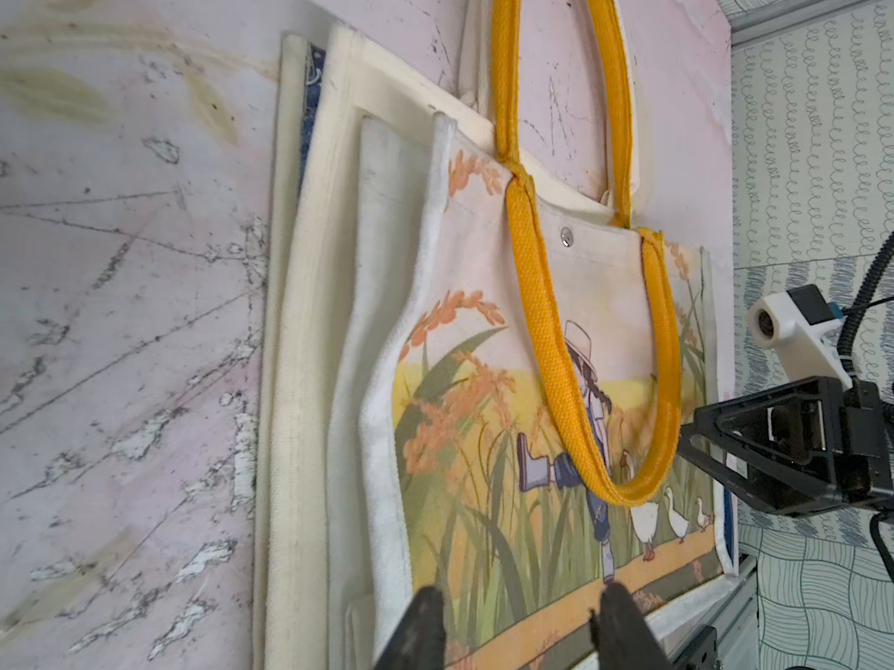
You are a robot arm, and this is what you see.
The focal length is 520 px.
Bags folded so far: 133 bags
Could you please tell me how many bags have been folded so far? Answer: So far, 133 bags have been folded.
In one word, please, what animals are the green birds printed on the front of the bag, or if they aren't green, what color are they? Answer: White
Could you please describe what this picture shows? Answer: A stack of cloth bags lies on a worn, pale surface, the top one printed with a figure in a hat, white birds and tall plants, while black robotic grippers reach in from the edges.
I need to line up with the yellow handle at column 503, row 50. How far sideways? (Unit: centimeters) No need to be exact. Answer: left 1
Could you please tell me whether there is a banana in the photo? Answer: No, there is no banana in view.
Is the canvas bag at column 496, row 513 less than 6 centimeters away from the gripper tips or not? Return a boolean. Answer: false
